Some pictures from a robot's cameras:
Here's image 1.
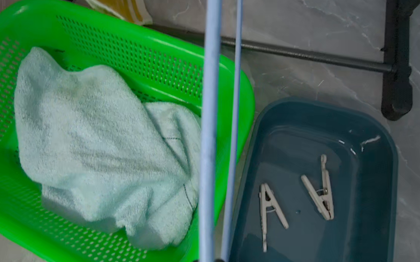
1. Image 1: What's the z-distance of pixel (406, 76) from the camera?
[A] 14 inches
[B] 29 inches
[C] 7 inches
[A] 14 inches
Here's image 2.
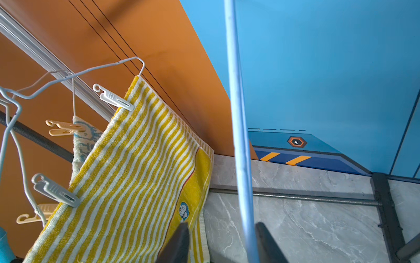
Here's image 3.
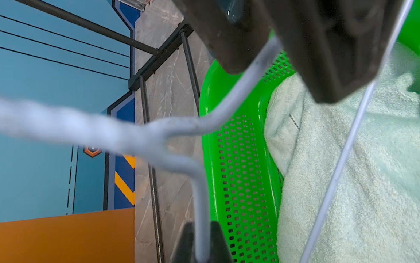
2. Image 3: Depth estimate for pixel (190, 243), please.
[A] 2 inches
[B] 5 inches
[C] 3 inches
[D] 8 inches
[C] 3 inches
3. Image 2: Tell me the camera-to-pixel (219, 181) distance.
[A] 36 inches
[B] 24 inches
[B] 24 inches
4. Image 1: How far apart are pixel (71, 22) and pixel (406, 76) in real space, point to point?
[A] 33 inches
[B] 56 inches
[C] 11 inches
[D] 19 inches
[D] 19 inches
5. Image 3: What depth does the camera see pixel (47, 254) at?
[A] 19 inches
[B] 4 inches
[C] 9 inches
[A] 19 inches
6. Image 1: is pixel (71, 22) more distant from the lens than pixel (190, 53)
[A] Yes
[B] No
[A] Yes
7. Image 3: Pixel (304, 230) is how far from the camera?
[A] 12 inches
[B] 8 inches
[A] 12 inches
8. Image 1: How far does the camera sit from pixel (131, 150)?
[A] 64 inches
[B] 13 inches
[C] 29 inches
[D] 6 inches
[B] 13 inches
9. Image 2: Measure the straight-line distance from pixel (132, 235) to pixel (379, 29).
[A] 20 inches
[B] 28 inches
[A] 20 inches
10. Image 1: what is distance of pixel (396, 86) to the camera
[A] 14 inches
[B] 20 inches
[A] 14 inches
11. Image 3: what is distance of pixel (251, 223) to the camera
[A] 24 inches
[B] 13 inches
[B] 13 inches
